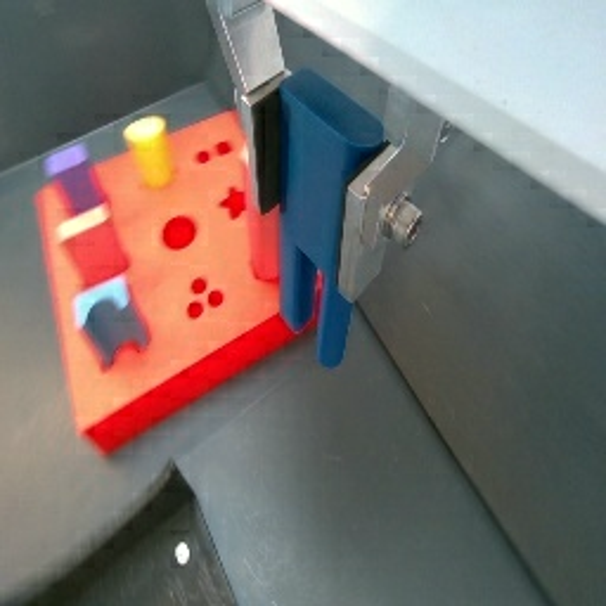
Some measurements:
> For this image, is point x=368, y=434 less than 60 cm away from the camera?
Yes.
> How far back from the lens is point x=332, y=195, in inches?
4.9 in.
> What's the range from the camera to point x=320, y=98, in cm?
12.0 cm.
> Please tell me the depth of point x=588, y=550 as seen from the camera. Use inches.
10.5 in.
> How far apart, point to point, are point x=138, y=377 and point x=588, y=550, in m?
0.358 m.
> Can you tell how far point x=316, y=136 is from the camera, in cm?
11.9 cm.
